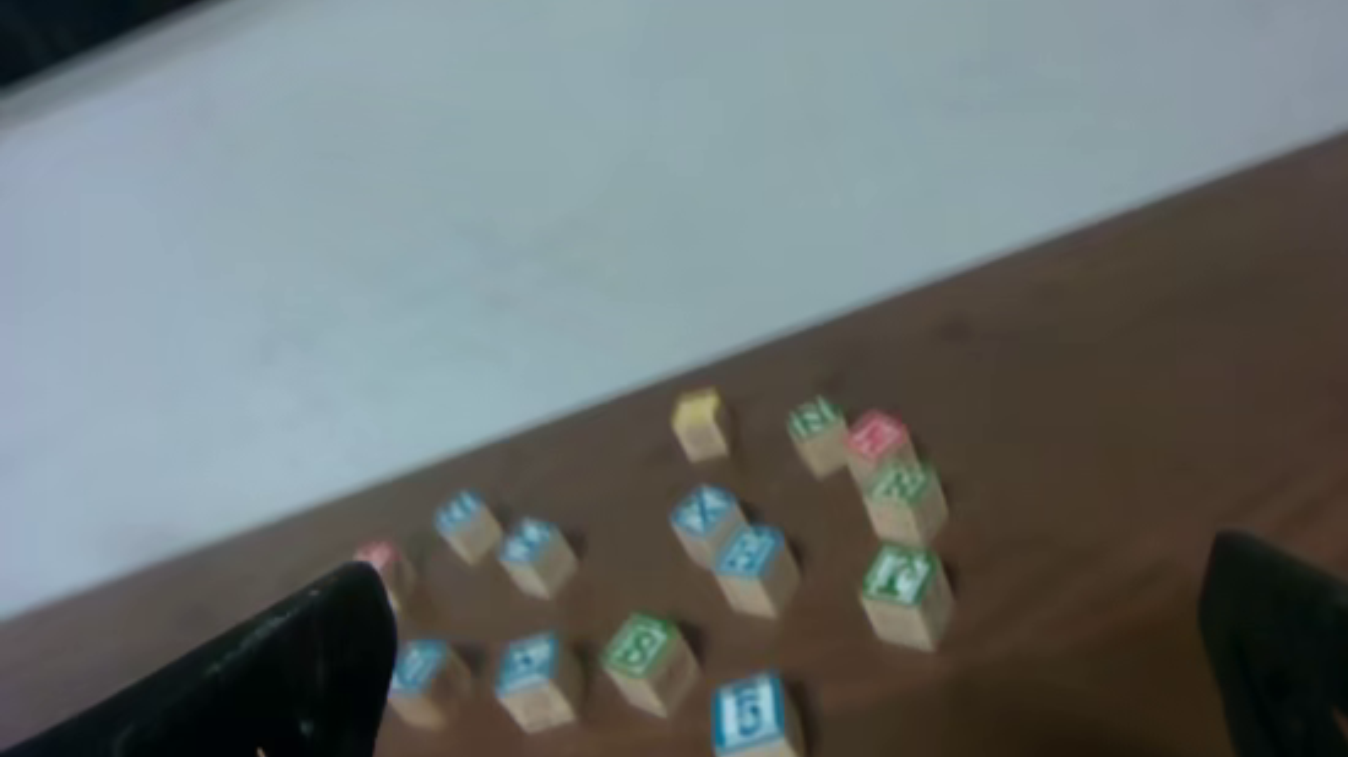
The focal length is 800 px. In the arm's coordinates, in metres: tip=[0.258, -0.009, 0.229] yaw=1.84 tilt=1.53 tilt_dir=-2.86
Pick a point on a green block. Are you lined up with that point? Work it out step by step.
Green block: pixel (900, 572)
Going straight down, the gripper lands: below the picture
Gap right in the picture ~ -0.013 m
Gap up in the picture ~ 0.206 m
Picture right, in the arm's axes = (cos(yaw), sin(yaw)) = (cos(1.84), sin(1.84)) = (-0.266, 0.964)
Picture up, in the arm's axes = (-sin(yaw), cos(yaw)) = (-0.964, -0.266)
Move = gap right * picture right + gap up * picture up = -0.013 * (-0.266, 0.964) + 0.206 * (-0.964, -0.266) = (-0.195, -0.067) m
Target = tip + move = (0.258, -0.009) + (-0.195, -0.067) = (0.063, -0.076) m
Distance to move = sqrt((-0.195)**2 + (-0.067)**2) = 0.206 m
Lined up (within 0.02 m)? 0.206 >= 0.02, so no
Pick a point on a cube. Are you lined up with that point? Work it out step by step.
Cube: pixel (753, 701)
Going straight down, the gripper lands: below the picture
Gap right in the picture ~ -0.084 m
Gap up in the picture ~ 0.158 m
Picture right, in the arm's axes = (cos(yaw), sin(yaw)) = (cos(1.84), sin(1.84)) = (-0.266, 0.964)
Picture up, in the arm's axes = (-sin(yaw), cos(yaw)) = (-0.964, -0.266)
Move = gap right * picture right + gap up * picture up = -0.084 * (-0.266, 0.964) + 0.158 * (-0.964, -0.266) = (-0.130, -0.123) m
Target = tip + move = (0.258, -0.009) + (-0.130, -0.123) = (0.128, -0.132) m
Distance to move = sqrt((-0.130)**2 + (-0.123)**2) = 0.179 m
Lined up (within 0.02 m)? 0.179 >= 0.02, so no
